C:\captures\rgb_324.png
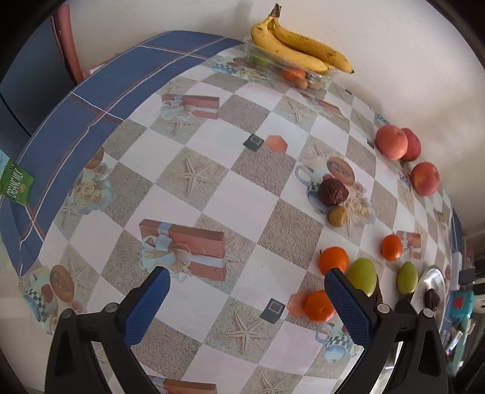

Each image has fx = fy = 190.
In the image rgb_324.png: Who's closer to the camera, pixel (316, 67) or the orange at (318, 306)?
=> From the camera's viewpoint, the closer of pixel (316, 67) and the orange at (318, 306) is the orange at (318, 306).
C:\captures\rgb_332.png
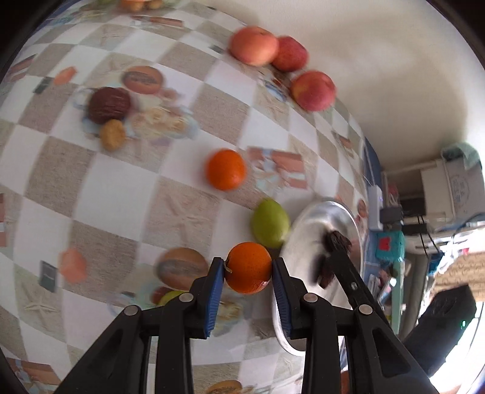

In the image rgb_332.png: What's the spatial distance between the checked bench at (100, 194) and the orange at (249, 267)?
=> From the checked bench at (100, 194) to the orange at (249, 267) it is 13.2 centimeters.
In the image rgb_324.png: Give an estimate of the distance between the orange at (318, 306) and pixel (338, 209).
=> In the real scene, the orange at (318, 306) and pixel (338, 209) are separated by 11.3 centimeters, point to point.
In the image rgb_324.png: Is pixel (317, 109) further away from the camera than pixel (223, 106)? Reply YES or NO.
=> YES.
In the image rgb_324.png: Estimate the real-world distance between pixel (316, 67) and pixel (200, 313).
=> Measured point to point, pixel (316, 67) and pixel (200, 313) are 40.7 centimeters apart.
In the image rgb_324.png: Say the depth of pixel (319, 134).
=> Seen from the camera, pixel (319, 134) lies at a depth of 25.4 centimeters.
